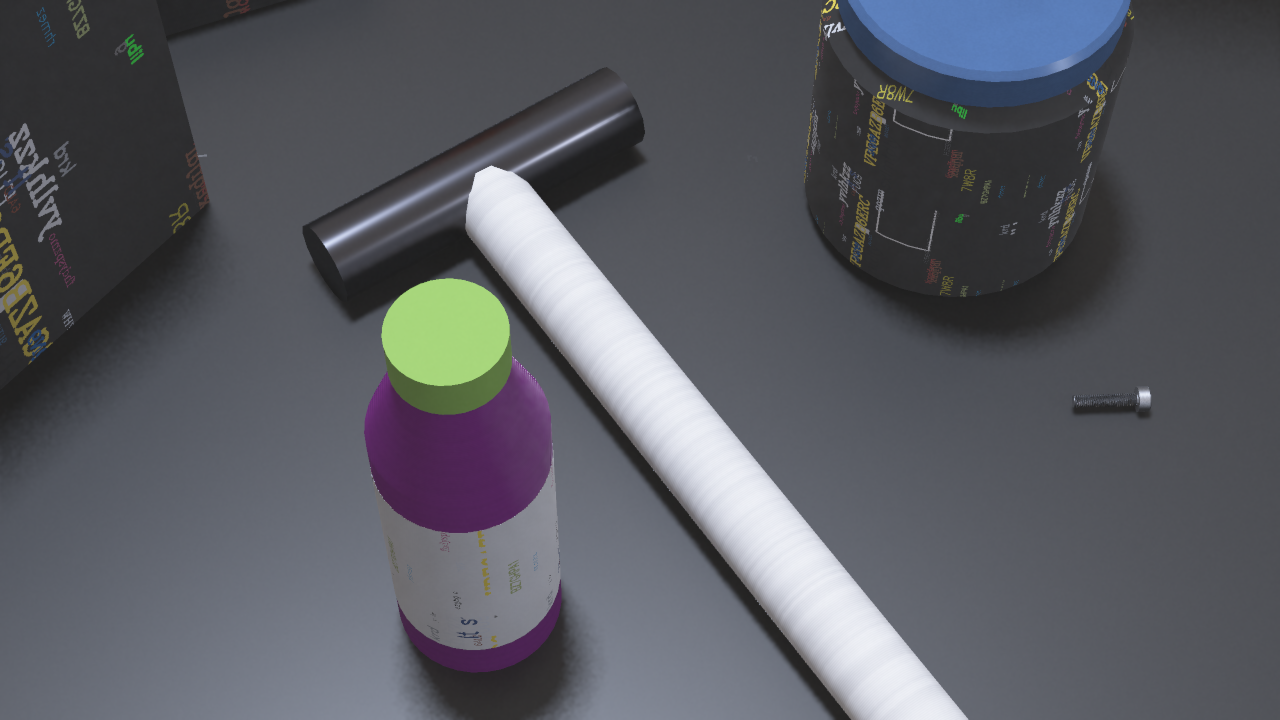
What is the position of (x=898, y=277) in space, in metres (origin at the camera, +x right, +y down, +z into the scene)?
(0.079, -0.025, 0.695)

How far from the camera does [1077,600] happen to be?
2.129 ft

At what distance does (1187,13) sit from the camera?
767mm

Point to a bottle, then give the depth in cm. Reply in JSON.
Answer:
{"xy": [464, 480], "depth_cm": 54.9}

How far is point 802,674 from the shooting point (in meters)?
0.636

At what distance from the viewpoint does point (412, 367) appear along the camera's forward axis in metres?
0.525

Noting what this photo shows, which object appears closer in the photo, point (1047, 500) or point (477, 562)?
point (477, 562)

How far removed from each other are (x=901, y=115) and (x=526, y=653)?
0.184 m

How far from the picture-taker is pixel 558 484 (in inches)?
26.33

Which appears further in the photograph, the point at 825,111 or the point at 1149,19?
the point at 1149,19

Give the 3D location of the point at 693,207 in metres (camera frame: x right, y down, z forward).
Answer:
(0.017, -0.049, 0.723)

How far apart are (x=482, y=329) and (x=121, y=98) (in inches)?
7.10

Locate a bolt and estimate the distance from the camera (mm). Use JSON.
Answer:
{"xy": [1121, 399], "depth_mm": 679}

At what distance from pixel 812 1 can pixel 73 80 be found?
0.261 meters

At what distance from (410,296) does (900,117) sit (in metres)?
0.169

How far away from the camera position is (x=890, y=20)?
62.4cm

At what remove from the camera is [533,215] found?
69.0 centimetres

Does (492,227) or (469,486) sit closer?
(469,486)

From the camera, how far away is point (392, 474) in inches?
21.86
